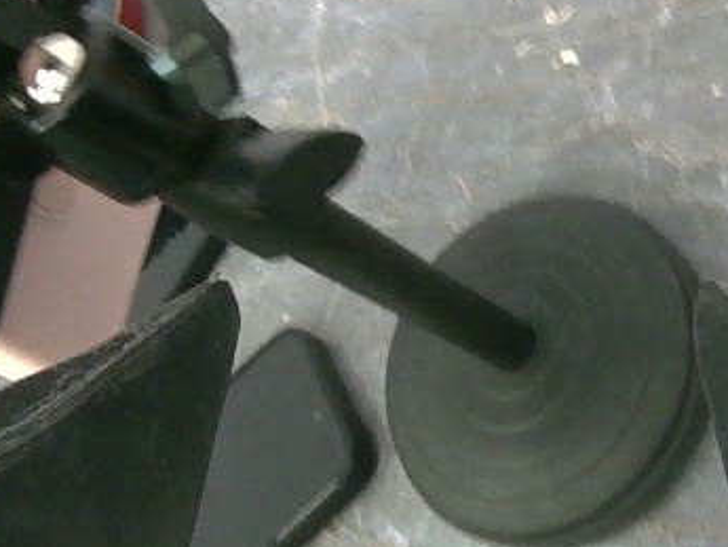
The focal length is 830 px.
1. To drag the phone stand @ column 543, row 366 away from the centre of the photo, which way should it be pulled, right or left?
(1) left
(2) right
2
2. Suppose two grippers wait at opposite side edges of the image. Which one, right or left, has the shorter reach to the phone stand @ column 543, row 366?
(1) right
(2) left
1
